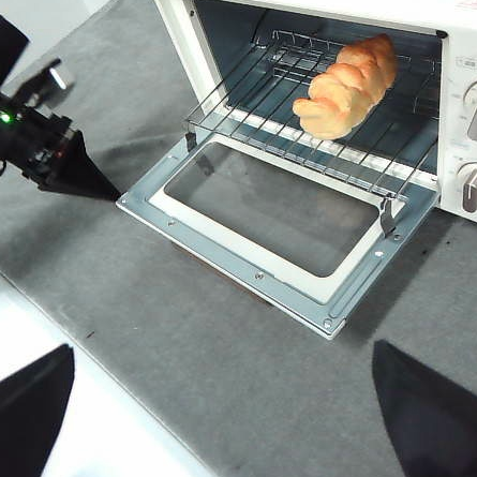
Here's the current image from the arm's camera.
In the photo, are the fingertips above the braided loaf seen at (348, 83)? No.
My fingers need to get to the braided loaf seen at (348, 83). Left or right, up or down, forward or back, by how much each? Right by 10.6 centimetres, up by 4.9 centimetres, forward by 32.7 centimetres.
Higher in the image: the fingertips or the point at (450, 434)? The fingertips.
